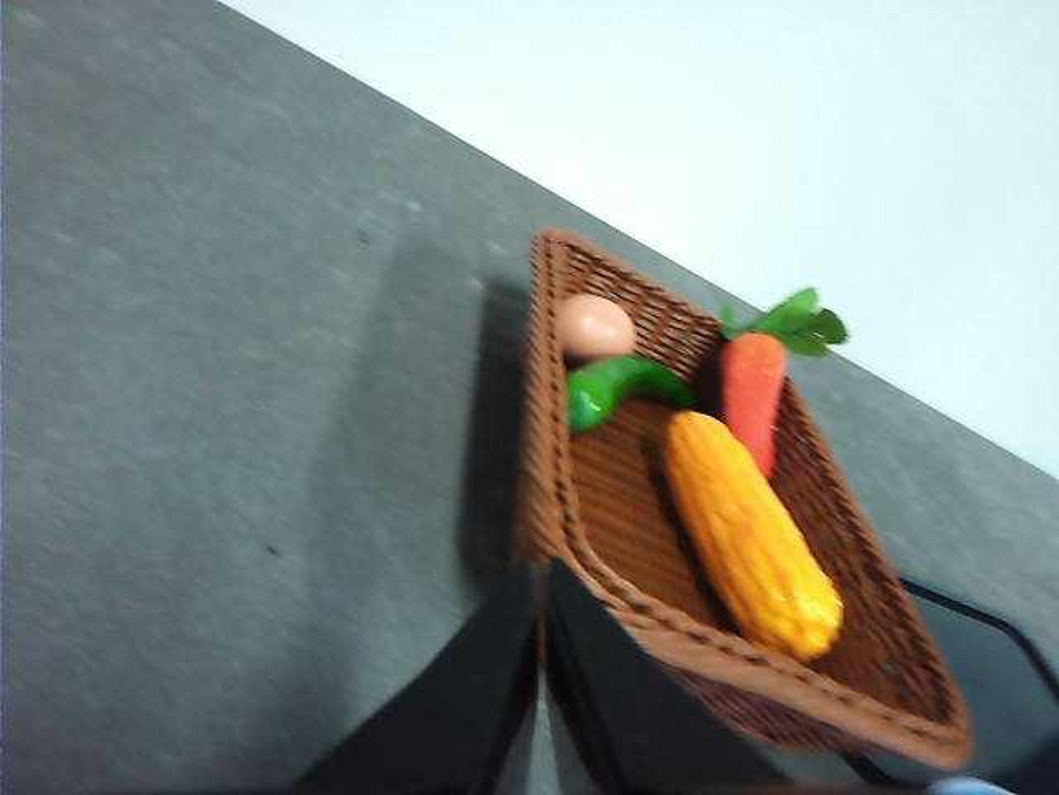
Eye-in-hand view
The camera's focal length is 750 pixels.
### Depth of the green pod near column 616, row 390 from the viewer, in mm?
394

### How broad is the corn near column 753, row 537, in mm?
43

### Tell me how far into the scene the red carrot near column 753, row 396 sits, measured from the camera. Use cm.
43.7

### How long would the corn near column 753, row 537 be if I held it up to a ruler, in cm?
13.3

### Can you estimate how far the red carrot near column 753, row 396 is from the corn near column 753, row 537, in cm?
12.6

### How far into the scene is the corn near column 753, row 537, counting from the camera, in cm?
33.2

